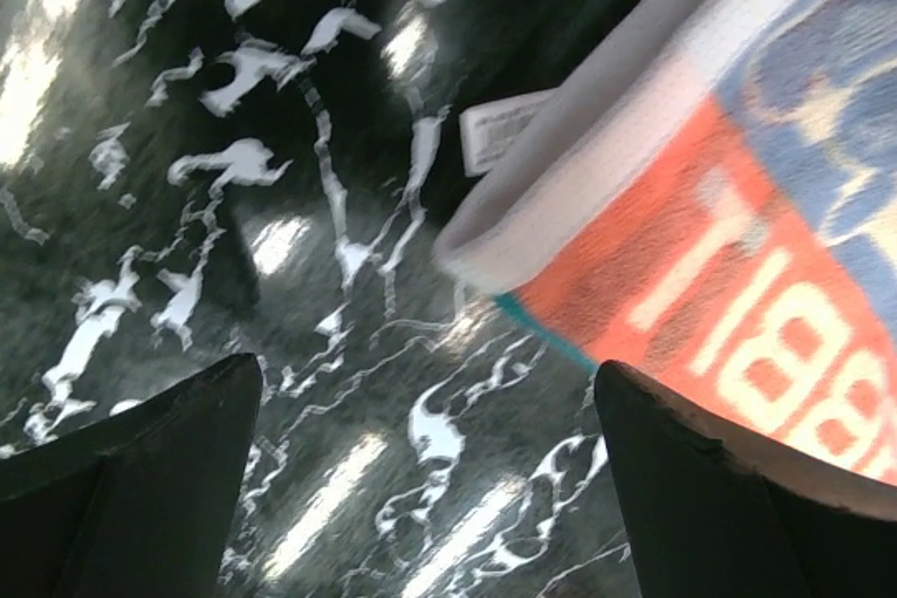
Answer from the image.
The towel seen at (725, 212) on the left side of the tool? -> Nope
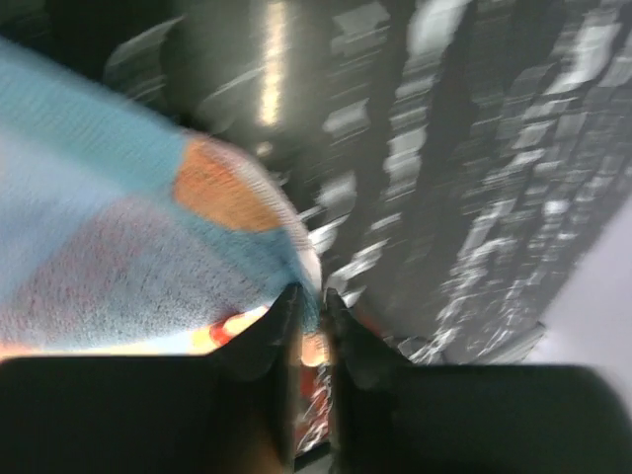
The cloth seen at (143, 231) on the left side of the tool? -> Yep
